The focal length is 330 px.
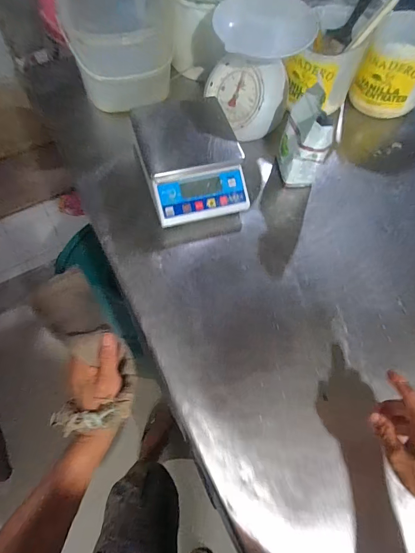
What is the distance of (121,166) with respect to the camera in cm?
69.3

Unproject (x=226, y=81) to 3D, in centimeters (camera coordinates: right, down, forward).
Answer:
(3.9, -40.4, 73.5)

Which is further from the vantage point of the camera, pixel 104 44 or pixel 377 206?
pixel 377 206

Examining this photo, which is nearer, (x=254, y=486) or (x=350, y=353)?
(x=254, y=486)

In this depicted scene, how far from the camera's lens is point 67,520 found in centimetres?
34.0

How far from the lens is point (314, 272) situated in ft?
2.079

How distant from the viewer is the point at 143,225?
633 millimetres

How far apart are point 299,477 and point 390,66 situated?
0.792m

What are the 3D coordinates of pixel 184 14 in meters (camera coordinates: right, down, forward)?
(-0.048, -0.523, 0.718)

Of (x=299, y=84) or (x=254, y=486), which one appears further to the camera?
(x=299, y=84)

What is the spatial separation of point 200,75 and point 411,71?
0.441 m

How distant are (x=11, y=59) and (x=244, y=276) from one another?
6.201ft

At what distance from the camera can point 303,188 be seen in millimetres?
714

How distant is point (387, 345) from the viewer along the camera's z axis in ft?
1.856

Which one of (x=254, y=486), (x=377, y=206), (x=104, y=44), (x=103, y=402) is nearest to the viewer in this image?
(x=103, y=402)

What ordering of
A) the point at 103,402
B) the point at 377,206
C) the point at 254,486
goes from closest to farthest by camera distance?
the point at 103,402 → the point at 254,486 → the point at 377,206

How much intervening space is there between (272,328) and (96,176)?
18.32 inches

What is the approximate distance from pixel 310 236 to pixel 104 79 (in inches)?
20.39

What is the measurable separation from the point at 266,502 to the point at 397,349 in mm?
326

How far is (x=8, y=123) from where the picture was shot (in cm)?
164.2

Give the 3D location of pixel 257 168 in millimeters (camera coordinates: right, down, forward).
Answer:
(105, -223, 724)

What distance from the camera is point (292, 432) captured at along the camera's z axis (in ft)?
1.632

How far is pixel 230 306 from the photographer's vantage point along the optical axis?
0.590m
